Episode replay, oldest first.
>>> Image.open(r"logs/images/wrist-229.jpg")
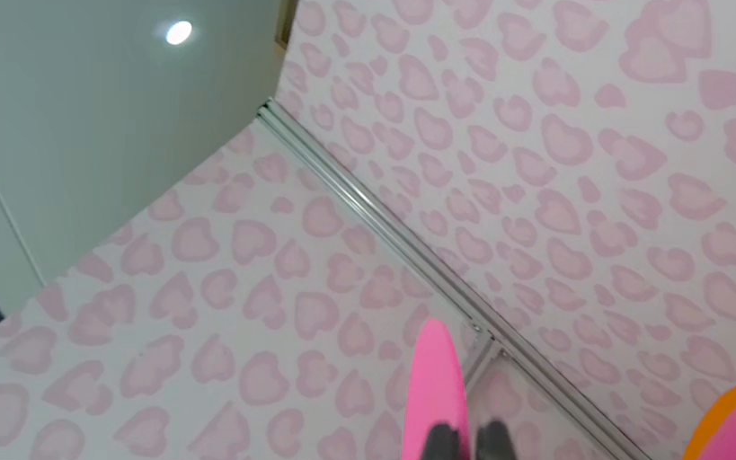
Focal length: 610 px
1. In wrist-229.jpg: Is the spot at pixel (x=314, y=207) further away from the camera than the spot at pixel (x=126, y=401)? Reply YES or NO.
YES
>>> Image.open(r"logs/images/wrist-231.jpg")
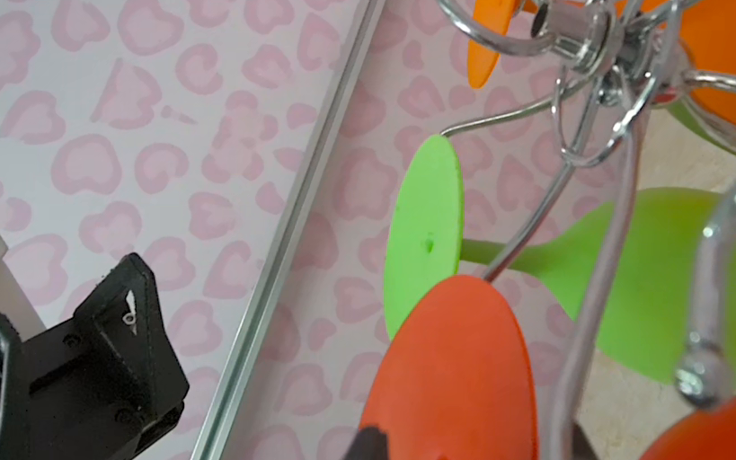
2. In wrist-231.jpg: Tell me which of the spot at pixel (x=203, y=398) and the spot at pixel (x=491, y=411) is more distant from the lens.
the spot at pixel (x=203, y=398)
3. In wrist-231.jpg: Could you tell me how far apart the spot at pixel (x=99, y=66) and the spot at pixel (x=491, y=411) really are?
75.1cm
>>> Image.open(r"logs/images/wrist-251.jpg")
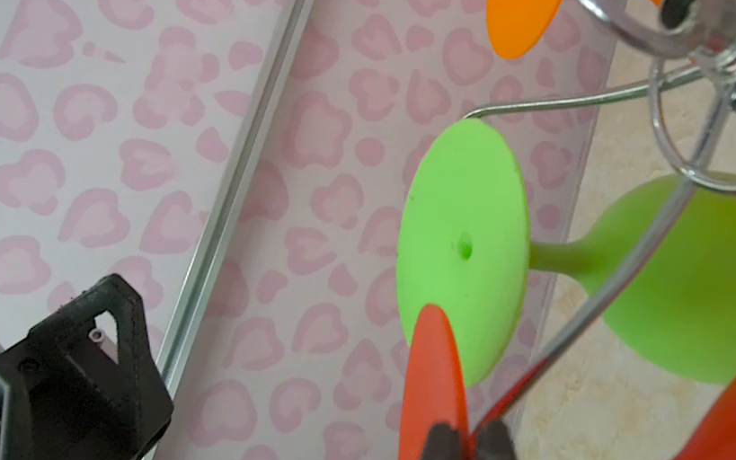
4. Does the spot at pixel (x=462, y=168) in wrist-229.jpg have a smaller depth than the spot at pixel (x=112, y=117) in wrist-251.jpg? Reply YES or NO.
NO
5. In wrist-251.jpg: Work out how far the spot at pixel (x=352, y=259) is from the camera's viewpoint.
76.1cm
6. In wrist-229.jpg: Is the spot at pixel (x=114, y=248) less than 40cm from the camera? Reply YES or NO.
NO
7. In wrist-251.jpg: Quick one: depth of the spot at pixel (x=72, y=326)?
25.7cm
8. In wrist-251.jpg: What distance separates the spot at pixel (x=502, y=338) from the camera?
16.0cm
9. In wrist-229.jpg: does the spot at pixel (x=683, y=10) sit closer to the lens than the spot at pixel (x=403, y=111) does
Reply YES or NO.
YES
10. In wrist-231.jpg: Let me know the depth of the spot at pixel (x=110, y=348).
30.5cm
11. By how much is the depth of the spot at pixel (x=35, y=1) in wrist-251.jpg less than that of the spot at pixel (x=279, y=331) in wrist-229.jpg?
34.9cm
